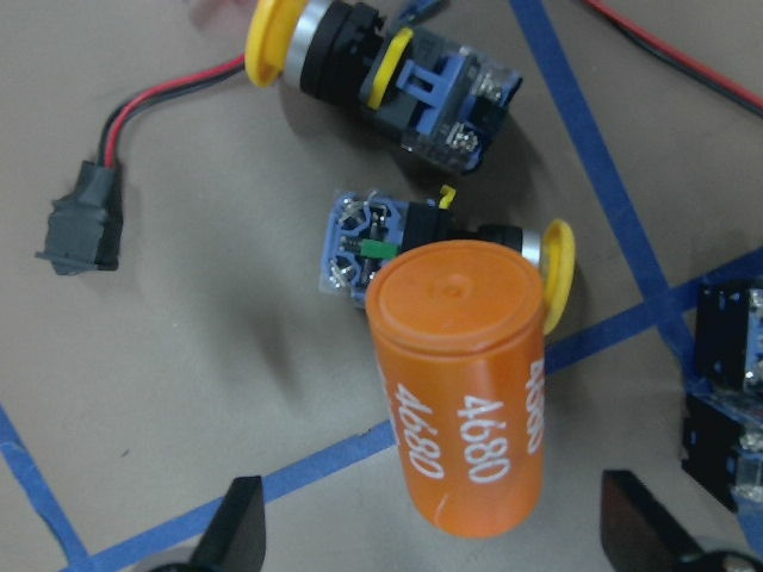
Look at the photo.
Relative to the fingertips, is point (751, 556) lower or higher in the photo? Lower.
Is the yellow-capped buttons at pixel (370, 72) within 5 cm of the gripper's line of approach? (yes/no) No.
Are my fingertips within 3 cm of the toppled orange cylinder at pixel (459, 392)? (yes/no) No.
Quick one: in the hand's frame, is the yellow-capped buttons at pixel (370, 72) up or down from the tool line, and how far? Up by 11.8 cm.
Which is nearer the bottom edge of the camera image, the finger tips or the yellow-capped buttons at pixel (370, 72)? The finger tips.
